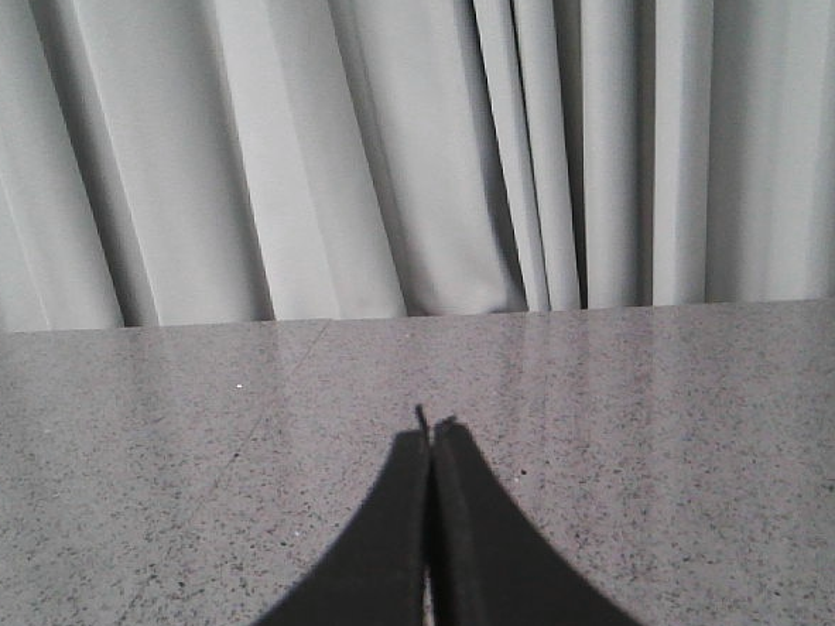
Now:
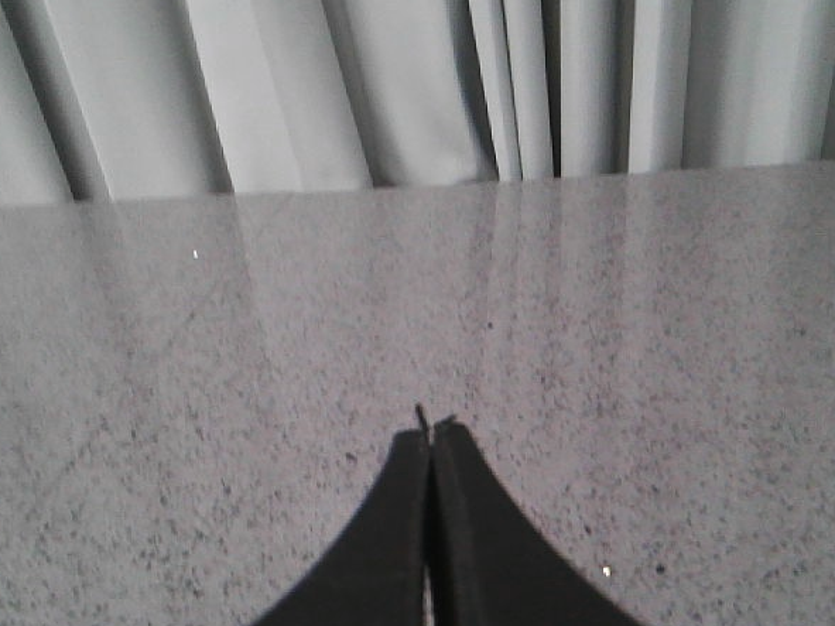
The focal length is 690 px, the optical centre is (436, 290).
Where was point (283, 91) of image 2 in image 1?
[325, 227]
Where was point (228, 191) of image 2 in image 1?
[270, 320]
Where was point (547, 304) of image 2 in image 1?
[578, 449]
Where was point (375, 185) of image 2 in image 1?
[409, 314]
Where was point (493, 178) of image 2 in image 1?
[522, 309]
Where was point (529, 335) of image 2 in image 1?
[561, 483]
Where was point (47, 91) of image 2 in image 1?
[108, 226]
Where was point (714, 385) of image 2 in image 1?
[746, 545]
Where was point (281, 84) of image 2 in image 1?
[324, 221]
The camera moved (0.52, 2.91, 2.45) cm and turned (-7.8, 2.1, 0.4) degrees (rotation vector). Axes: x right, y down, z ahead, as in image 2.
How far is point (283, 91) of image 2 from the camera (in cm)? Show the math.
Same point in image 1: (325, 227)
Lens distortion: small
Corrected for the turn = (325, 227) rotated by (7.8, -2.1, -0.4) degrees = (295, 131)
Disparity in y = 131 - 91 = 40 px
Pixels from centre = 131 - 290 = -159 px
Depth = (focal length × move down - pixels from centre × move ahead) / disparity = (690 × 2.91 - (-159) × 2.45) / 40 = (2007.9 - (-389.55)) / 40 = 2397.45 / 40 = 59.9 cm
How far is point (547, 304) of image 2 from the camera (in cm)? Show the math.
Same point in image 1: (578, 449)
Lens distortion: small
Corrected for the turn = (578, 449) rotated by (7.8, -2.1, -0.4) degrees = (550, 351)
Disparity in y = 351 - 304 = 47 px
Pixels from centre = 351 - 290 = 61 px
Depth = (focal length × move down - pixels from centre × move ahead) / disparity = (690 × 2.91 - 61 × 2.45) / 47 = (2007.9 - 149.45) / 47 = 1858.45 / 47 = 39.5 cm
